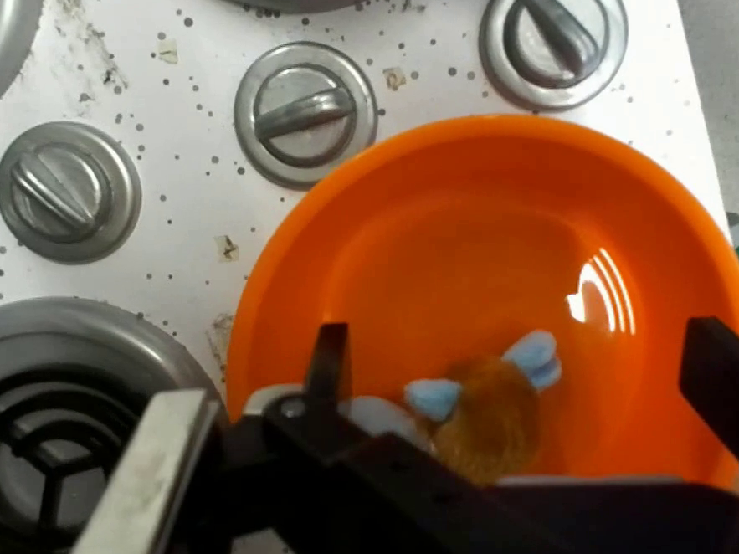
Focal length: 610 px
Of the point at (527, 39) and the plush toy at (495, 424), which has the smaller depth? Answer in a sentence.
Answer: Between the point at (527, 39) and the plush toy at (495, 424), the one that comes first in depth is the plush toy at (495, 424).
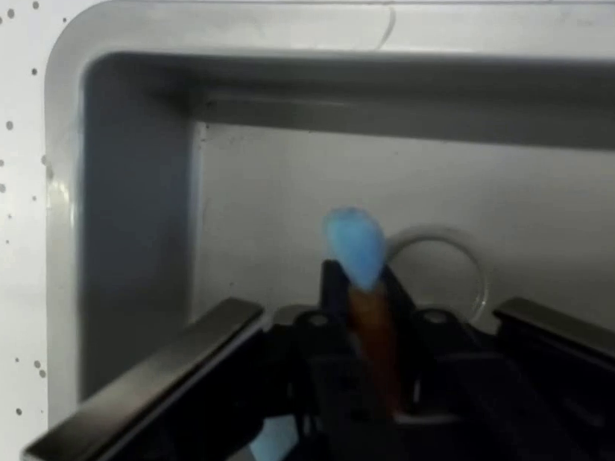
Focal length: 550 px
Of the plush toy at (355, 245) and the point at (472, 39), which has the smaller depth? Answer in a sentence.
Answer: Between the plush toy at (355, 245) and the point at (472, 39), the one that comes first in depth is the point at (472, 39).
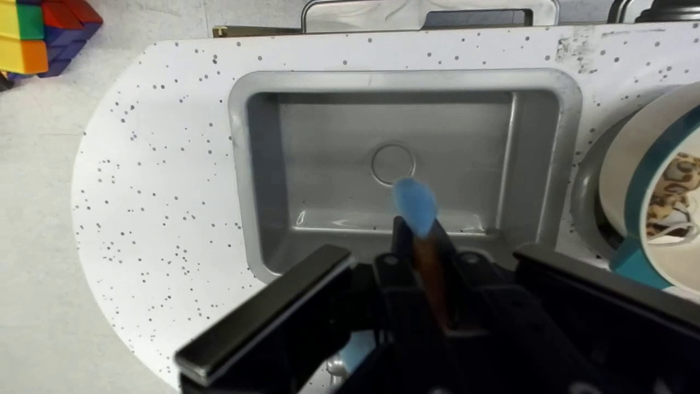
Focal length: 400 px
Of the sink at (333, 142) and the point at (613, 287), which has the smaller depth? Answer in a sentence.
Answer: Between the sink at (333, 142) and the point at (613, 287), the one that comes first in depth is the point at (613, 287).
